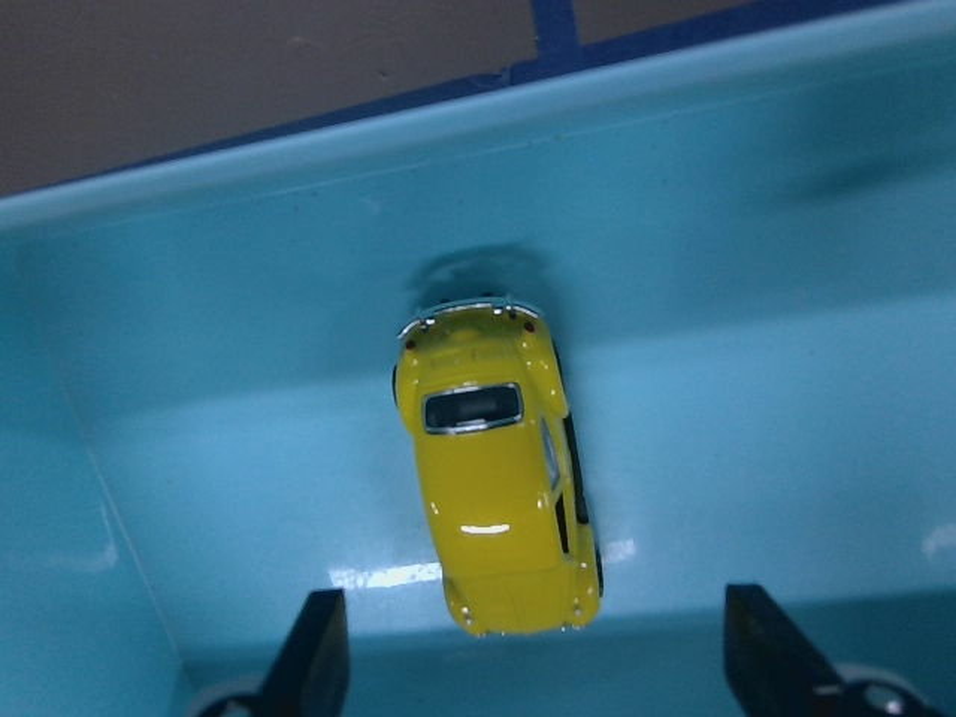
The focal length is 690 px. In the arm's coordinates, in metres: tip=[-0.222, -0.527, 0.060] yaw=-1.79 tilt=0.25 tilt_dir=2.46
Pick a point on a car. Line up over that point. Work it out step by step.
Car: at (480, 395)
Where the gripper would land: (537, 559)
Gap right in the image: about -0.014 m
Gap up in the image: about 0.046 m
Image right, in the arm's axes = (cos(yaw), sin(yaw)) = (cos(-1.79), sin(-1.79)) = (-0.217, -0.976)
Image up, in the arm's axes = (-sin(yaw), cos(yaw)) = (0.976, -0.217)
Move = gap right * image right + gap up * image up = -0.014 * (-0.217, -0.976) + 0.046 * (0.976, -0.217) = (0.048, 0.004) m
Goal = tip + move = (-0.222, -0.527) + (0.048, 0.004) = (-0.174, -0.523) m
Distance to move = sqrt(0.048^2 + 0.004^2) = 0.048 m
Lined up before moving (within 0.02 m)? 0.048 >= 0.02, so no
